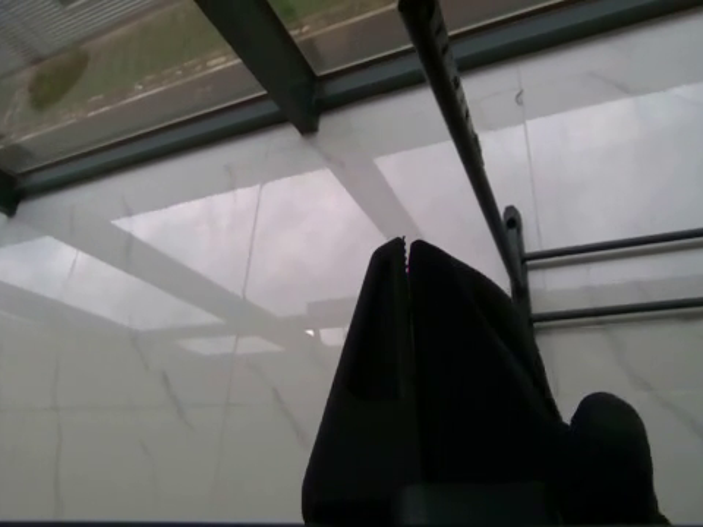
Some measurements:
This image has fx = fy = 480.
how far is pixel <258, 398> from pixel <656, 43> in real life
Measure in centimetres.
121.0cm
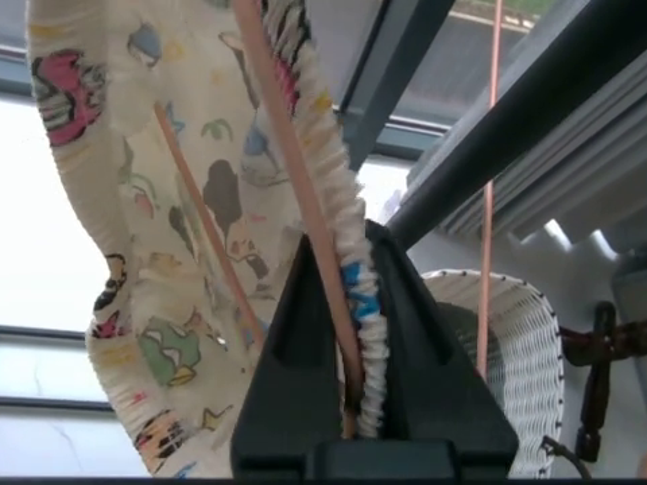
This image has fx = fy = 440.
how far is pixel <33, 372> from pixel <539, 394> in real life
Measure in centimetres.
93.9cm
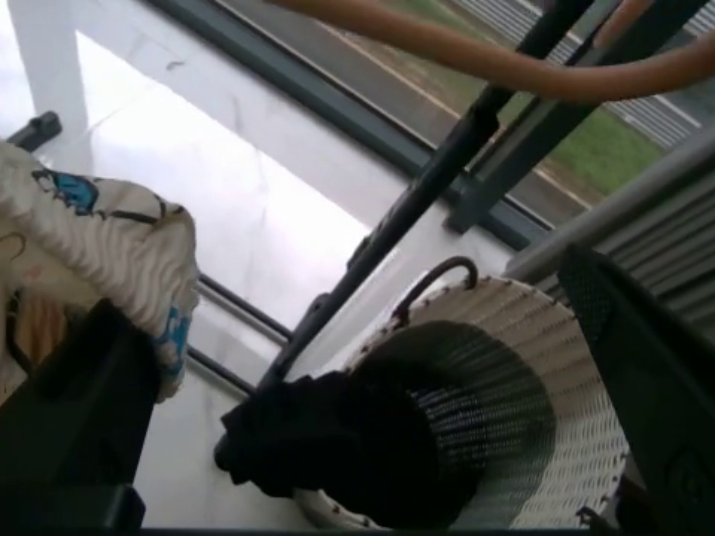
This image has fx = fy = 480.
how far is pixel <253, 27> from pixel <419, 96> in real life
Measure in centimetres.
44.8cm
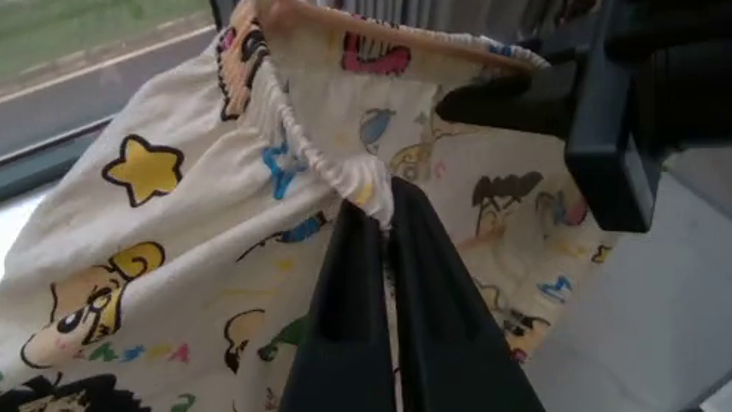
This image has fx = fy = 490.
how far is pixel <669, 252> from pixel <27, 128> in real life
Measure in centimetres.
157.9cm
